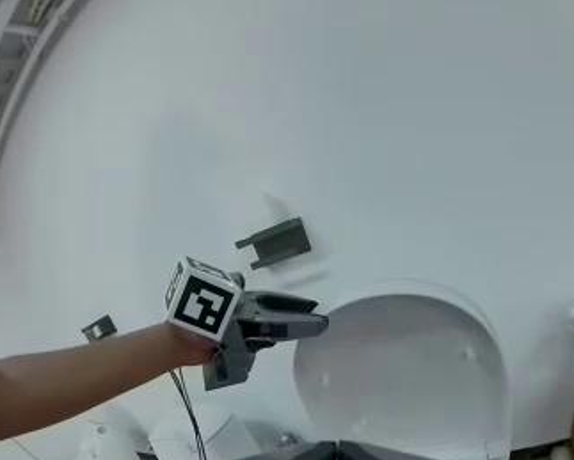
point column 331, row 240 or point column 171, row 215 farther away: point column 171, row 215
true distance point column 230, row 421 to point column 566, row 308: 111.3 centimetres
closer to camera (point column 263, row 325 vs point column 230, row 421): point column 263, row 325
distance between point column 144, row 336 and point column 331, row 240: 53.1 centimetres
